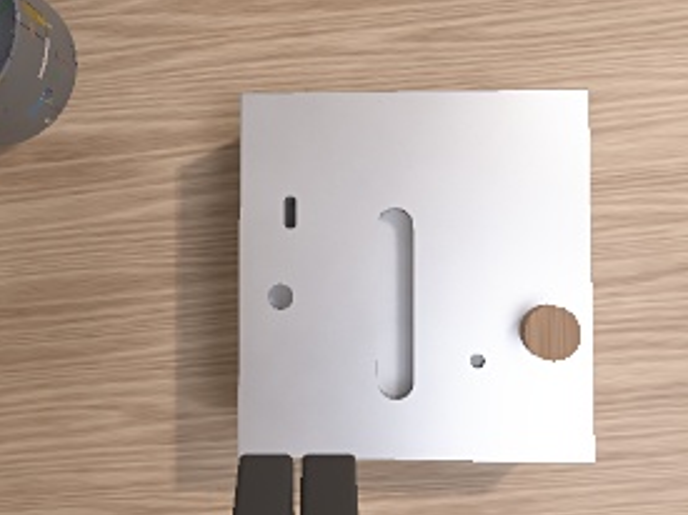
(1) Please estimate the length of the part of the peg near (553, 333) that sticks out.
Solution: ~1.1cm.
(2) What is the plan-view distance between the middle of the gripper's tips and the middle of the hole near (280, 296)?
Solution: ~3.1cm.
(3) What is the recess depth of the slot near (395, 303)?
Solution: ~1.2cm.
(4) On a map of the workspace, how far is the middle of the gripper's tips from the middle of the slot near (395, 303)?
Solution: ~2.4cm.
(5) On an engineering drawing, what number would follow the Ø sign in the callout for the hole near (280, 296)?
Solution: ~0.9cm.
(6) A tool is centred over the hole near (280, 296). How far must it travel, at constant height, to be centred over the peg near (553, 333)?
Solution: ~9.4cm.
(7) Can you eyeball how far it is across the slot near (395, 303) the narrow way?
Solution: ~1.3cm.
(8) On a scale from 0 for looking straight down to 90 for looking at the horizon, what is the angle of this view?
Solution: ~3°.
